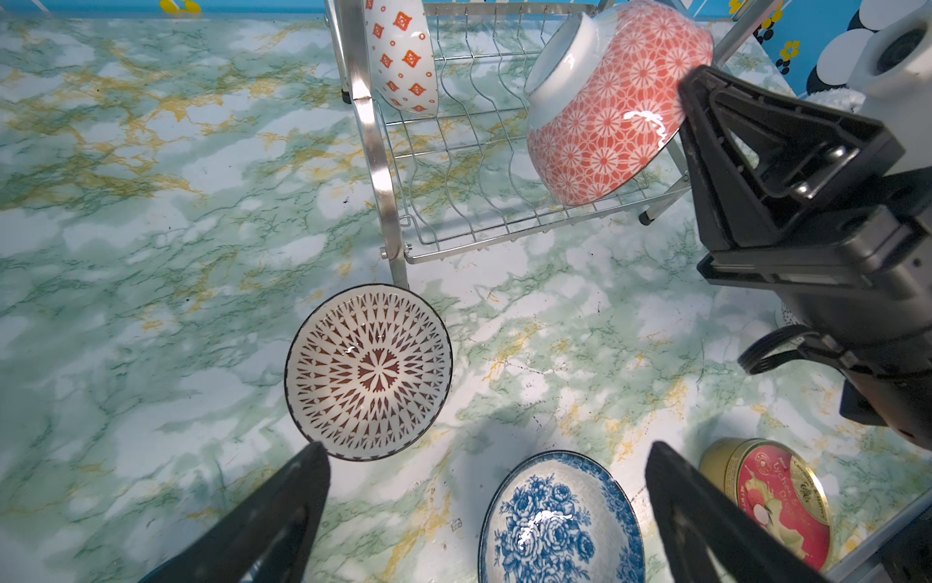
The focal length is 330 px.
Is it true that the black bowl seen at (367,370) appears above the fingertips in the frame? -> yes
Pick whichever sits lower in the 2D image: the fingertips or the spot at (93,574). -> the spot at (93,574)
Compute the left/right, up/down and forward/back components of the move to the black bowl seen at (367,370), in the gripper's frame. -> 4 inches to the left, 4 inches down, 6 inches forward
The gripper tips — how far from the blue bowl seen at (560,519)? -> 9 inches
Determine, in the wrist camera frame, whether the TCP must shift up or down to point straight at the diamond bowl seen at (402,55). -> up
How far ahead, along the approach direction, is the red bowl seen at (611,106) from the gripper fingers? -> 5 inches
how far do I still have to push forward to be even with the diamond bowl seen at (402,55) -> 9 inches
